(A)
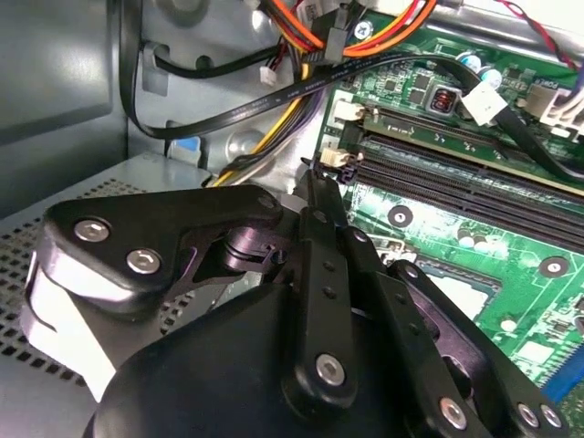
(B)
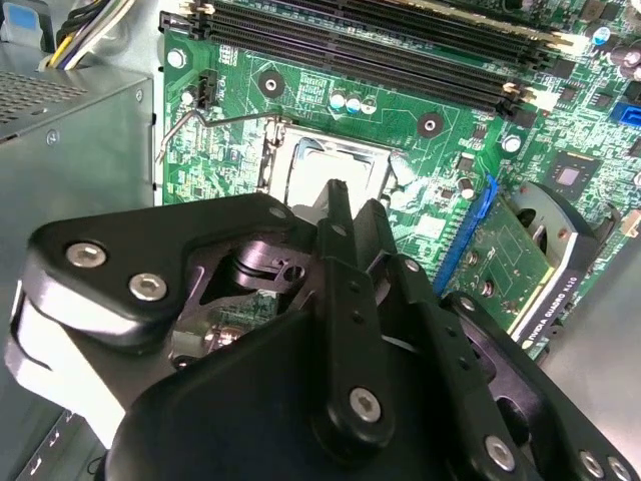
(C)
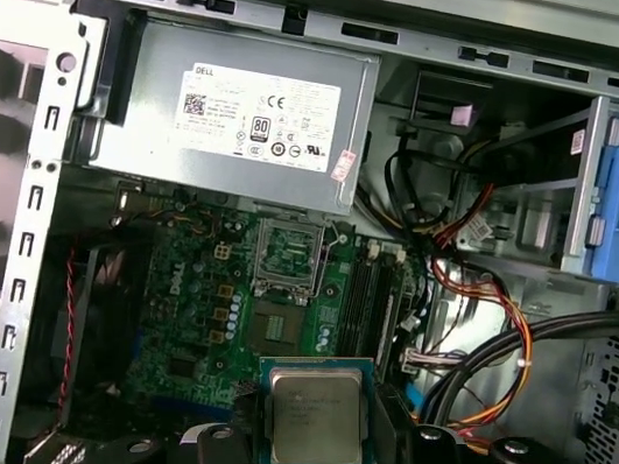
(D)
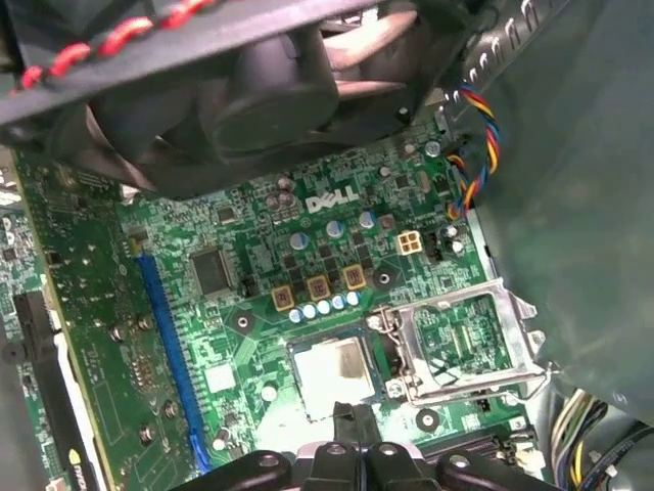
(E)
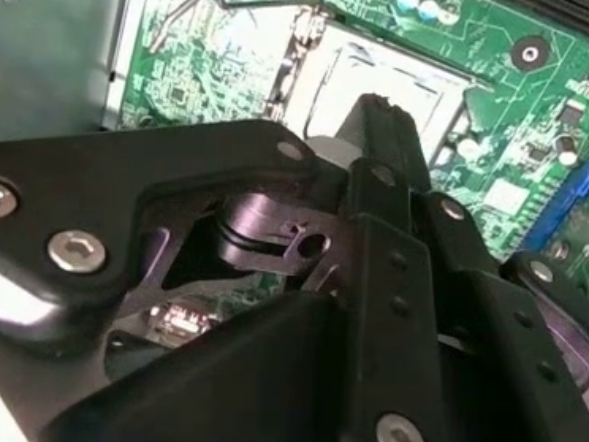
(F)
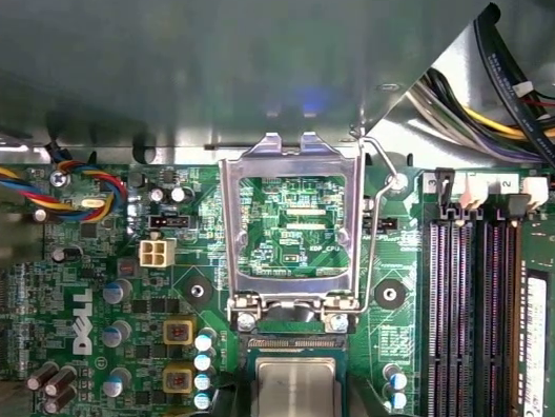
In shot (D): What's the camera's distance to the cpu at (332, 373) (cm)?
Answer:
20.0 centimeters.
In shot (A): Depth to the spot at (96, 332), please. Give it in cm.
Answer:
6.4 centimeters.
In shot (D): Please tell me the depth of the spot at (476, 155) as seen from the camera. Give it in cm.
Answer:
19.4 centimeters.
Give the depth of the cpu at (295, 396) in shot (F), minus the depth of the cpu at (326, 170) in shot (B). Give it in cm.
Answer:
-4.0 centimeters.
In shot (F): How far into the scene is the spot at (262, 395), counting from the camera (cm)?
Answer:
15.3 centimeters.
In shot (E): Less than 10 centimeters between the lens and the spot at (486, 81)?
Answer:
No.
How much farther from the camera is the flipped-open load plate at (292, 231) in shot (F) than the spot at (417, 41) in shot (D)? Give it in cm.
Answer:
5.2 centimeters.
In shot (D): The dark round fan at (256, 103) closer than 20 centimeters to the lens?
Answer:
Yes.
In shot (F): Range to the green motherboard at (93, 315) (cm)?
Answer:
16.2 centimeters.
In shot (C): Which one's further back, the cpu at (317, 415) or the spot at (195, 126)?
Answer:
The spot at (195, 126).
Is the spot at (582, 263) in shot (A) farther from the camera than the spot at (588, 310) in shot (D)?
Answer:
Yes.
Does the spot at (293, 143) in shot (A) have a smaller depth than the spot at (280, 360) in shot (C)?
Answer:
No.
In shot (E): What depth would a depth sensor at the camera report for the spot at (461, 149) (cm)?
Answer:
21.5 centimeters.
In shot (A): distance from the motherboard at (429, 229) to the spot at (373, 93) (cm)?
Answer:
7.1 centimeters.
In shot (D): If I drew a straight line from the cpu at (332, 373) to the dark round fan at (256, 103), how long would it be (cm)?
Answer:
14.4 centimeters.
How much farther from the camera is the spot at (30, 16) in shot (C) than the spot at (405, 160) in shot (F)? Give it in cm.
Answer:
20.2 centimeters.
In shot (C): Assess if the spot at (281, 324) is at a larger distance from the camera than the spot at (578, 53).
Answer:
Yes.
